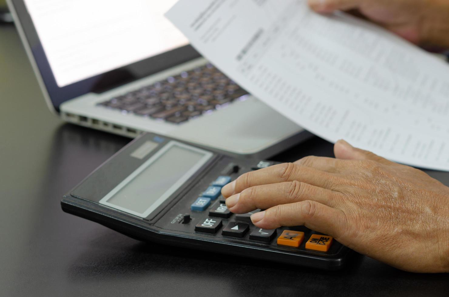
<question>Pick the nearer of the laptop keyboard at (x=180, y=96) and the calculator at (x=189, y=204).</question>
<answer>The calculator is closer.</answer>
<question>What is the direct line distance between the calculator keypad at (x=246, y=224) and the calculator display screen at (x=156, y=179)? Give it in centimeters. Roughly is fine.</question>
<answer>It comes to 9 centimeters.</answer>
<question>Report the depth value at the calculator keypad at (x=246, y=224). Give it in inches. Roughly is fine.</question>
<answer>It's 18 inches away.</answer>
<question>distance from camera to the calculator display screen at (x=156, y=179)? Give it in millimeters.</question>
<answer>It's roughly 514 millimeters from the lens.</answer>
